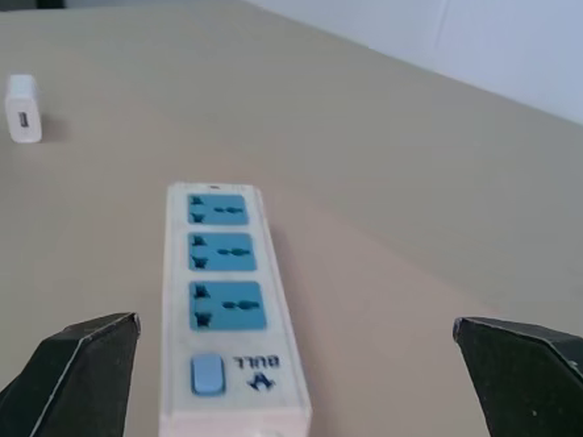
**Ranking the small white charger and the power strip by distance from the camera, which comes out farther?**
The small white charger

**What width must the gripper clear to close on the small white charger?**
2.5 cm

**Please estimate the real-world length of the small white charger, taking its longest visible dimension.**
5.4 cm

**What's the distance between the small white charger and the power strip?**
27.4 cm

